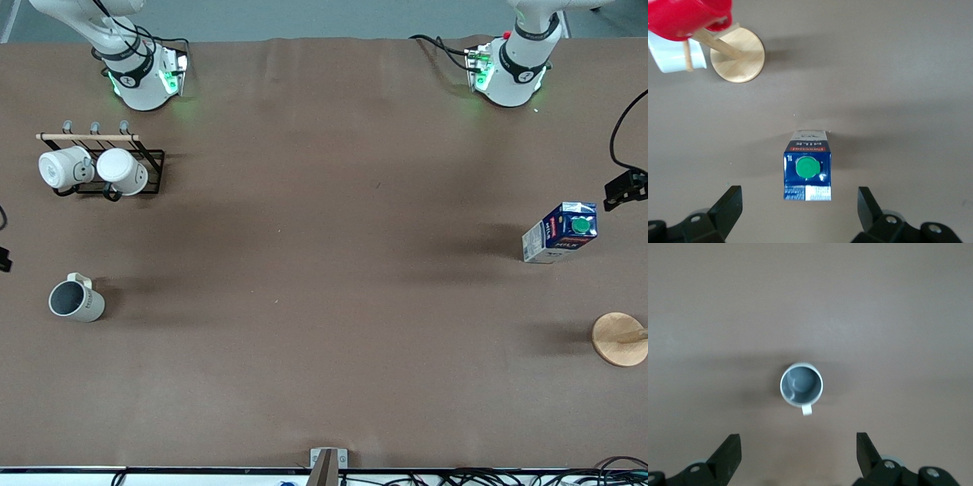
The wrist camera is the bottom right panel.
end effector to the cup located at (800, 384) axial ... 12 in
